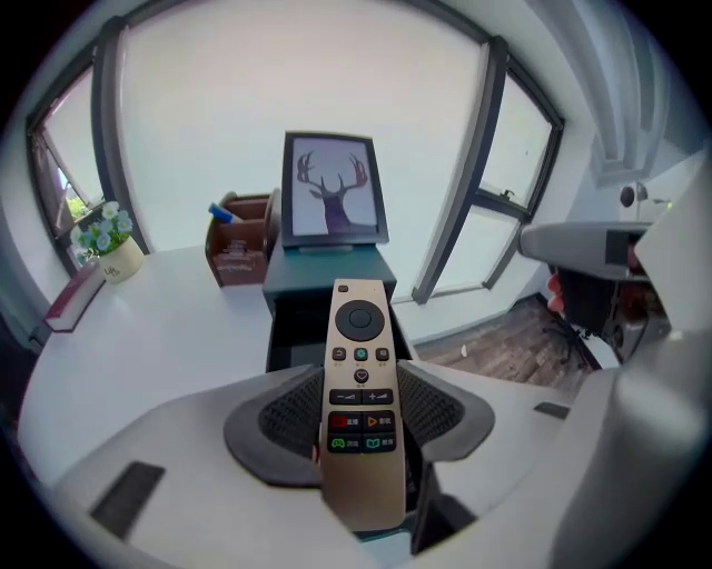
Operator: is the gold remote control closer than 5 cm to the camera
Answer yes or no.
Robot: no
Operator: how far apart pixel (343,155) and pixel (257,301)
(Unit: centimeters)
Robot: approximately 26.5 cm
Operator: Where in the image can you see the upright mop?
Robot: not in this picture
